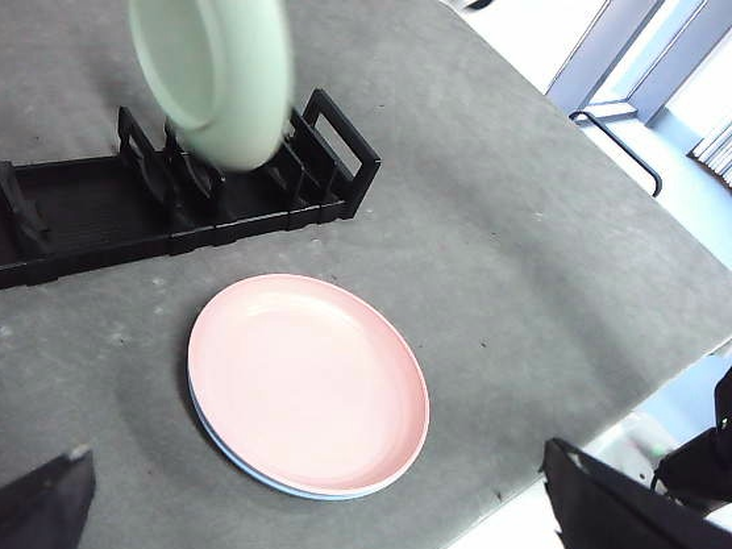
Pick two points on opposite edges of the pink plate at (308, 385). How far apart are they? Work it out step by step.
Actual size ≈ 20.1 cm
Edge pixels: (200, 313), (415, 456)
Size in the image = √((415 − 200)² + (456 − 313)²) = 258 px
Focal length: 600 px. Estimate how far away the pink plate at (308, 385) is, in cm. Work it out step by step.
Depth = focal length × actual size ÷ size in the image = 600 × 20.1 ÷ 258 = 46.7 cm
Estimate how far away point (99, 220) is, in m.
0.525
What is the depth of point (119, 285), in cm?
49.9
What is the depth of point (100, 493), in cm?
39.3
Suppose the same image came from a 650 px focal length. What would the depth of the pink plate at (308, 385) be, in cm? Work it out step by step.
Depth = focal length × actual size ÷ size in the image = 650 × 20.1 ÷ 258 = 50.6 cm
